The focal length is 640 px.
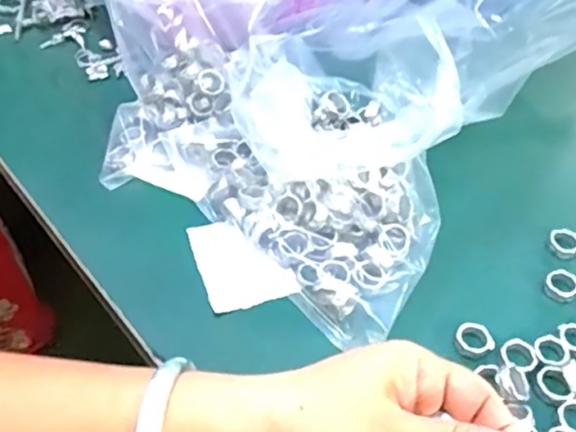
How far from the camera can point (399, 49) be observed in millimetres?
500

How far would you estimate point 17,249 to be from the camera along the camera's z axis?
1.09 meters

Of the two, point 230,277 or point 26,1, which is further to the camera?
point 26,1

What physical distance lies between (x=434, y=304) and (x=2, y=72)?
1.327 ft

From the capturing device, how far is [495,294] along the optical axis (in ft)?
1.29

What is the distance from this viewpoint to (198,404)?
267 millimetres

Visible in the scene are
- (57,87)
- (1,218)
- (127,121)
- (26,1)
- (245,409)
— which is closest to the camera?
(245,409)

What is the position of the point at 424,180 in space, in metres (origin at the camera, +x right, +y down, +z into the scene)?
(0.089, -0.023, 0.412)

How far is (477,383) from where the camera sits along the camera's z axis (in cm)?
27.1

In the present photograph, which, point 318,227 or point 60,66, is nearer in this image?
point 318,227

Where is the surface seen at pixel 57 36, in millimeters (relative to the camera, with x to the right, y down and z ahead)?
(-205, -160, 576)

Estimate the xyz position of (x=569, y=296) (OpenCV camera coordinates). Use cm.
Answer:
(17.8, 5.1, 39.5)

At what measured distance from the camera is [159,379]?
277 mm

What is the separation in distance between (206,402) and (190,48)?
1.004 ft

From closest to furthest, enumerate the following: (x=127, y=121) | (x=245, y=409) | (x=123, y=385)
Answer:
(x=245, y=409)
(x=123, y=385)
(x=127, y=121)

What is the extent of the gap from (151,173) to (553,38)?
0.958 feet

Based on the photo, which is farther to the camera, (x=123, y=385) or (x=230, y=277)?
(x=230, y=277)

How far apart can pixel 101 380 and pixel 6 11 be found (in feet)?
1.44

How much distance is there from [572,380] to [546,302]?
2.38 inches

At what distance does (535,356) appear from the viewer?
36.2 cm

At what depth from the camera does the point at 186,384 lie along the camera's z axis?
277mm

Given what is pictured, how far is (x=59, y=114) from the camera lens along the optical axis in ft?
1.66

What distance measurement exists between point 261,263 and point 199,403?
149mm
